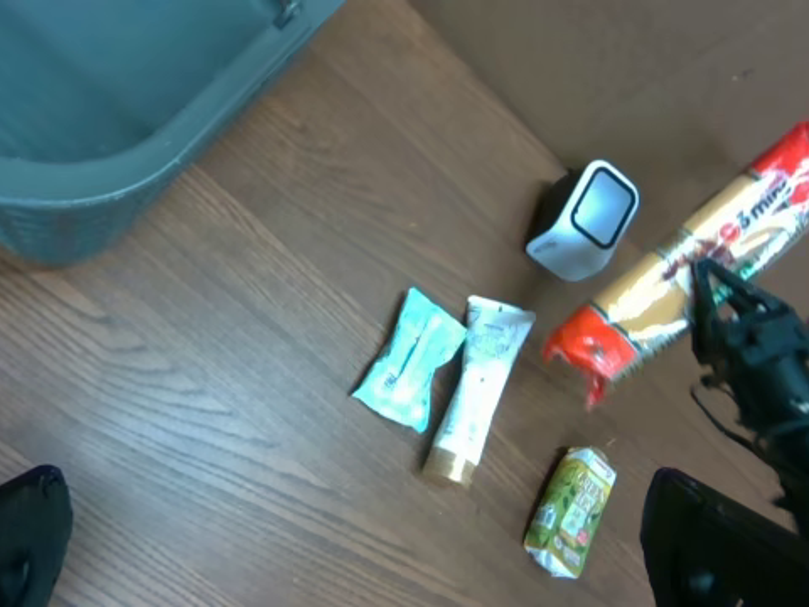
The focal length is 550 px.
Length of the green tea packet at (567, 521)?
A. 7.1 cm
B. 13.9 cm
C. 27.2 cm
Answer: B. 13.9 cm
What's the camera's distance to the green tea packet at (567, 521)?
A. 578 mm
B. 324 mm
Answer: A. 578 mm
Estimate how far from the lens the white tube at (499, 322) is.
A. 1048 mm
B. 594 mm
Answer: B. 594 mm
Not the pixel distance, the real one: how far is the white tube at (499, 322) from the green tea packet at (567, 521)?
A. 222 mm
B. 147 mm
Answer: A. 222 mm
